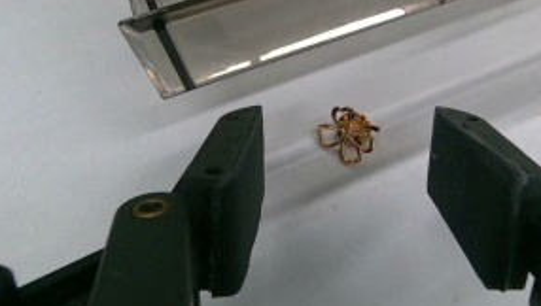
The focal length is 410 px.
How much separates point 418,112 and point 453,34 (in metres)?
0.04

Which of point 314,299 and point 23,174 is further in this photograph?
point 23,174

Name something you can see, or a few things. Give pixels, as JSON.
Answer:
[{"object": "gold flower-shaped wire ornament", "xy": [347, 135]}]

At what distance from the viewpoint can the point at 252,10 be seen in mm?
82

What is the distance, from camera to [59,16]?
0.522 ft

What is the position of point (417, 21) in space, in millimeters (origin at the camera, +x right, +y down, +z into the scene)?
(56, -50, 148)

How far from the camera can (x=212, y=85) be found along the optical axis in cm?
14.4

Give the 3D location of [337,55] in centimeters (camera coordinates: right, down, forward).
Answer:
(2.4, -3.5, 14.5)

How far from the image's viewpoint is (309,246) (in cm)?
12.1

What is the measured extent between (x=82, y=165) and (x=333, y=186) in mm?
79

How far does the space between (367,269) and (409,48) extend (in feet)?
0.26

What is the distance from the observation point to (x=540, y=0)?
0.486 feet

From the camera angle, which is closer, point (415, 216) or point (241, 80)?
point (415, 216)

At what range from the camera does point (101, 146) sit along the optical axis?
0.14m

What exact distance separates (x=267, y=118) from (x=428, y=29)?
0.230 ft

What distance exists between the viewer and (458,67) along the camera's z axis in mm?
140

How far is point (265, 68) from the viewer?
145mm
